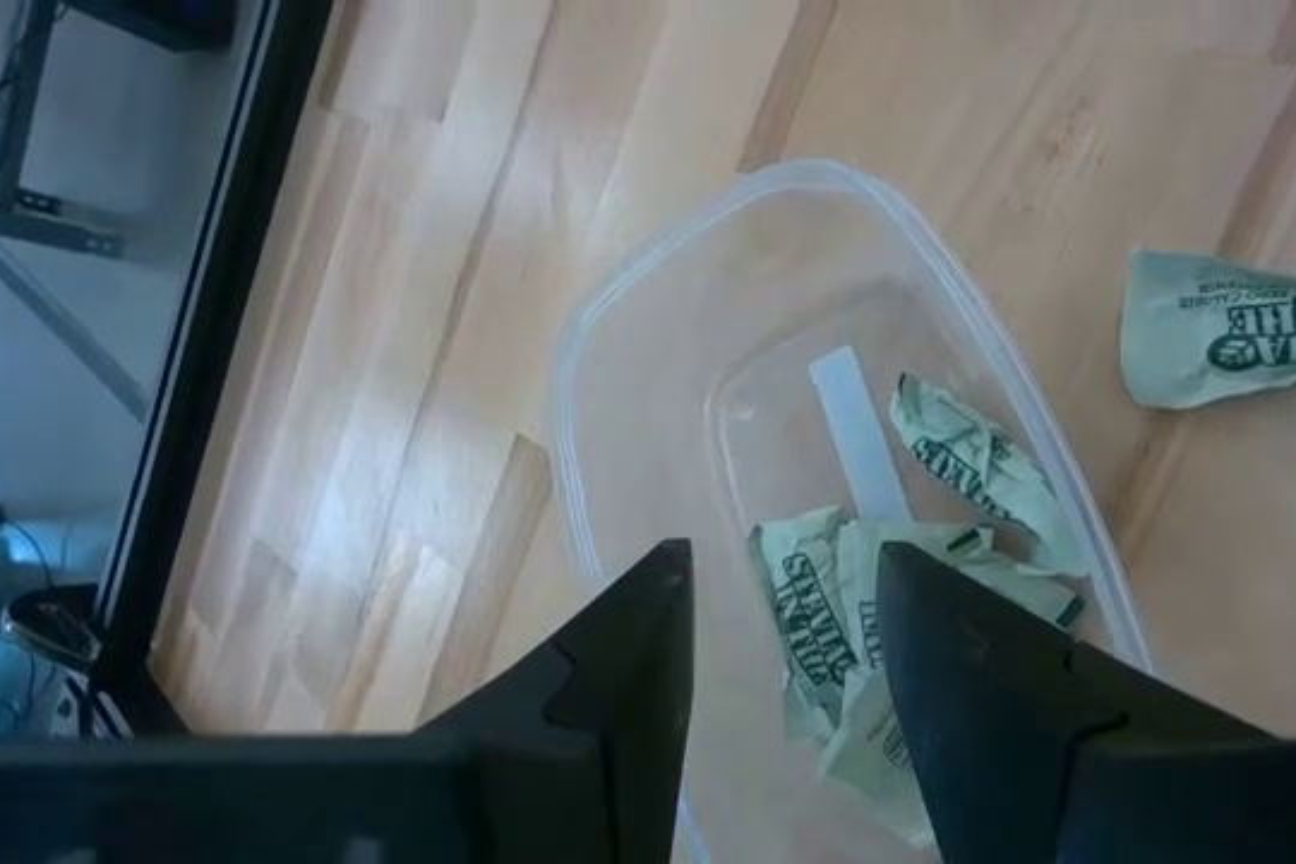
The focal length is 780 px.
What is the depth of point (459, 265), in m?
0.265
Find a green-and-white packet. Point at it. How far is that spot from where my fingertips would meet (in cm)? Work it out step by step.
Where the fingertips would meet: at (789, 575), depth ≈ 11.0 cm
Green-and-white packet: at (958, 442), depth ≈ 15.1 cm
Ahead = object depth − fingertip depth = 15.1 − 11.0 = 4.1 cm
Right of the fingertips ≈ 3.7 cm
Down from the fingertips ≈ -1.8 cm
Total distance = √(ahead² + right² + down²) = √(4.1² + 3.7² + (-1.8)²) = 5.8 cm
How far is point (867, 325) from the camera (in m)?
0.185
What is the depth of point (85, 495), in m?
2.315
